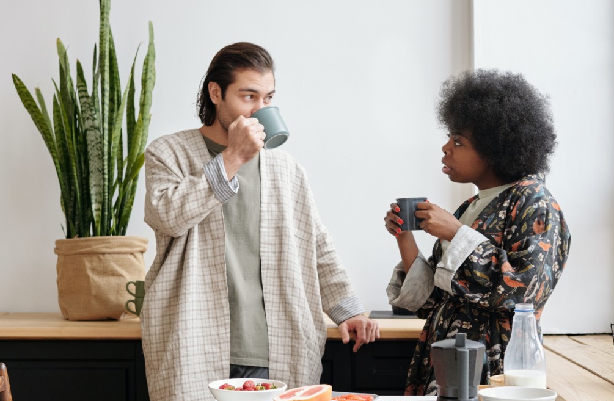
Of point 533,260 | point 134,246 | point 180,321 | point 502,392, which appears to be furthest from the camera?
point 134,246

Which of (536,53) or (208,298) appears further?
(536,53)

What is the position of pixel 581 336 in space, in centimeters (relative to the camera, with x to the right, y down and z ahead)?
(109, 54, 260)

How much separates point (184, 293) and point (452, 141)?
0.88 metres

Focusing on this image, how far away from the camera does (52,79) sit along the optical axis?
2.64 m

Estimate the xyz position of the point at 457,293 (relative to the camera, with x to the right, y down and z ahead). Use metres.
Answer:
(0.38, 0.24, 1.65)

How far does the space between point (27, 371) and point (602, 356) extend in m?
1.99

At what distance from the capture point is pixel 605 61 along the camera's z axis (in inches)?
105

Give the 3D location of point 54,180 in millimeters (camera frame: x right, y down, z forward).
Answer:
(-1110, -89, 2888)

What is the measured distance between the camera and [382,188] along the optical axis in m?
2.84

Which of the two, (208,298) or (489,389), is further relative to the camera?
(208,298)

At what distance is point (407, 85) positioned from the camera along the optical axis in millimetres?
2846

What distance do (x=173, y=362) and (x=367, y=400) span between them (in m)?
0.73

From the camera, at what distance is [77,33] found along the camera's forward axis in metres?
2.90

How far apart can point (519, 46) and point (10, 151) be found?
223 centimetres

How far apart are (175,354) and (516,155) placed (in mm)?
1094

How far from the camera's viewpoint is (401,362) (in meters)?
2.36

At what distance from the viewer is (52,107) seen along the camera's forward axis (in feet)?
9.46

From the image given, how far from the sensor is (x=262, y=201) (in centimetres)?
201

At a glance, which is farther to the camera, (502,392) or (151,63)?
(151,63)

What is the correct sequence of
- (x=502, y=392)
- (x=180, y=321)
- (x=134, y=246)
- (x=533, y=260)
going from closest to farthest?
1. (x=502, y=392)
2. (x=533, y=260)
3. (x=180, y=321)
4. (x=134, y=246)

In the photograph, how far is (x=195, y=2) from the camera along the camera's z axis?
9.47 feet

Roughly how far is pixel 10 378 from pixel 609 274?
234cm
